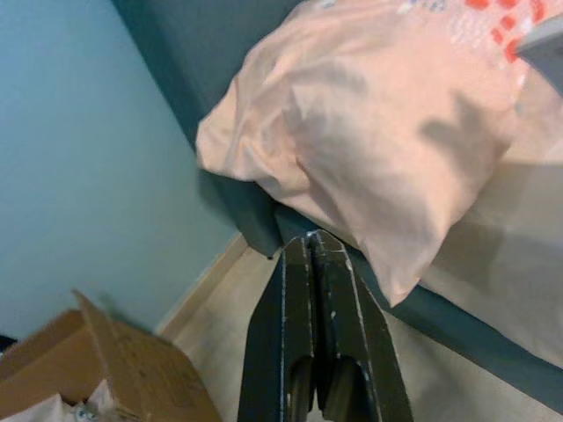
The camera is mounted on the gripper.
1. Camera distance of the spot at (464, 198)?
41.3 cm
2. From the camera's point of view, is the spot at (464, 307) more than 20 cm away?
yes
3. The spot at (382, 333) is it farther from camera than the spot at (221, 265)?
no
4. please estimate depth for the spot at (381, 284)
42.7 cm
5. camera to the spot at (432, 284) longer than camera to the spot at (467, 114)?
yes
